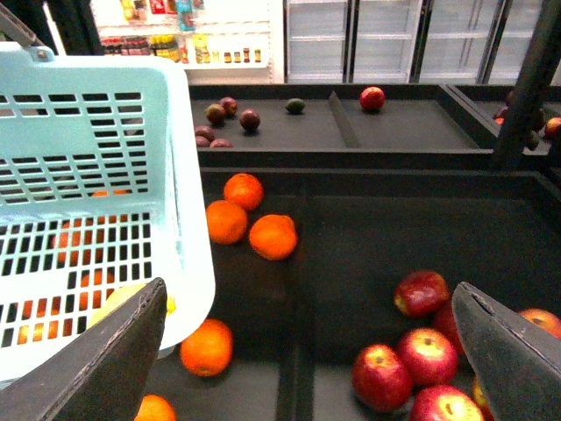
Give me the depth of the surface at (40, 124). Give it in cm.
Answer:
35.5 centimeters
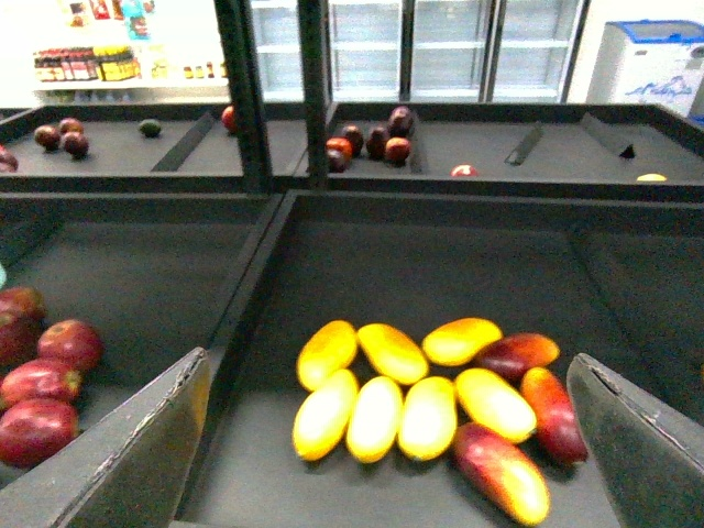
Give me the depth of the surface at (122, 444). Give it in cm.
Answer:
6.9 centimeters
